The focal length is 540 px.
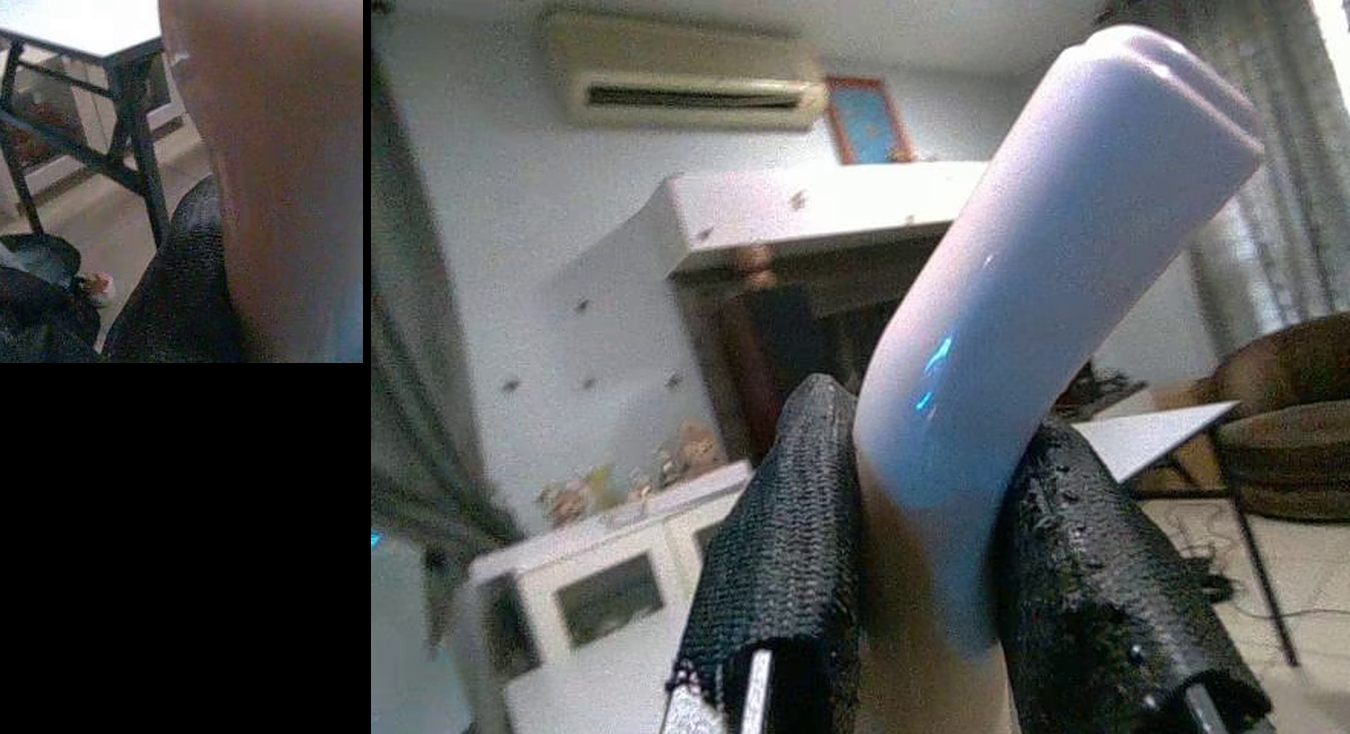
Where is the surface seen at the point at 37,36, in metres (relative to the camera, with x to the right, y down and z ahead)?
(-0.176, -0.179, 0.684)

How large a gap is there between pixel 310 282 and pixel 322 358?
1.1 cm

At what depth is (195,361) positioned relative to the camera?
61mm

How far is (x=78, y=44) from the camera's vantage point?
0.629 meters

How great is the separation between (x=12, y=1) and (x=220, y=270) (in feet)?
3.081

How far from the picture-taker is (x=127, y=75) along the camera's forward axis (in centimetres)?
64.3

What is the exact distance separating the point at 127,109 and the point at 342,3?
641 millimetres

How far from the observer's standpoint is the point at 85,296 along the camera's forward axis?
114.4cm

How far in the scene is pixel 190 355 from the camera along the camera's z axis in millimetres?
61

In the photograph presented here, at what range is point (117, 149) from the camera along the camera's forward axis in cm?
82.3

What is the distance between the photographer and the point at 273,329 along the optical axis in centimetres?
6.1

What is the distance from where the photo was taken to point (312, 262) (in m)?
0.055

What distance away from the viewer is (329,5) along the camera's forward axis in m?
0.054

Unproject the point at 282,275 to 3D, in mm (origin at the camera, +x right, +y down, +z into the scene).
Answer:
(11, 10, 57)

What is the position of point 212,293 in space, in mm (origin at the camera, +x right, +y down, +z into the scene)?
(4, 14, 67)
